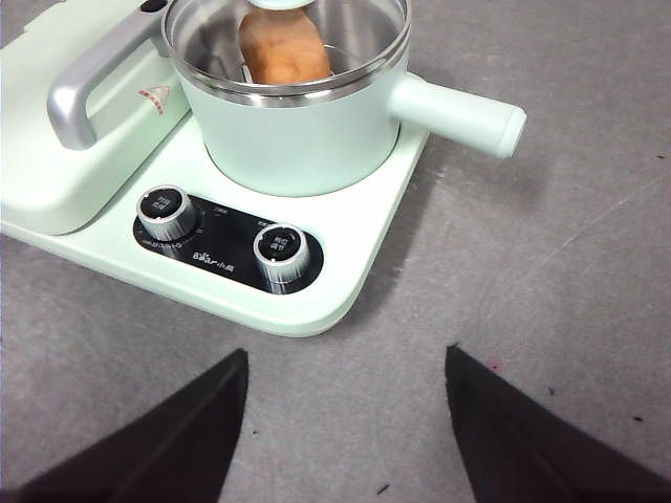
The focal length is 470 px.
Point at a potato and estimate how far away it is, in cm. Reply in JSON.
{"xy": [284, 47], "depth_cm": 30.0}
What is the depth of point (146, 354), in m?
0.33
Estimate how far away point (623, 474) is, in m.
0.07
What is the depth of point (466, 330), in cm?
33.6
